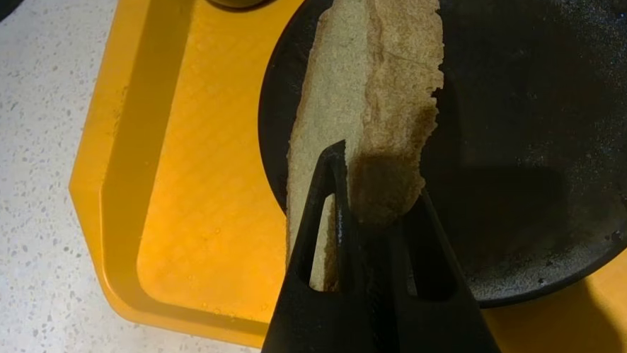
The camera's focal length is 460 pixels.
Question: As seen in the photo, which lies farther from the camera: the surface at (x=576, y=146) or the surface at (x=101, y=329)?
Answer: the surface at (x=101, y=329)

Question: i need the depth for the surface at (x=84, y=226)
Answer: ~25.5 cm

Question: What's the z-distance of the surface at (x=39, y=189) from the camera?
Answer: ~30.2 cm

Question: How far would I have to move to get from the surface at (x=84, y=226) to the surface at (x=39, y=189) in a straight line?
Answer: ~7.4 cm

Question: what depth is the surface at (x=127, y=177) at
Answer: ~26.1 cm

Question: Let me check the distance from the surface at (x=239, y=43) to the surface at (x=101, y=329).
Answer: ~18.6 cm

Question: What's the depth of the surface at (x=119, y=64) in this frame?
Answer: ~26.8 cm

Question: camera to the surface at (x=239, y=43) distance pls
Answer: ~28.0 cm

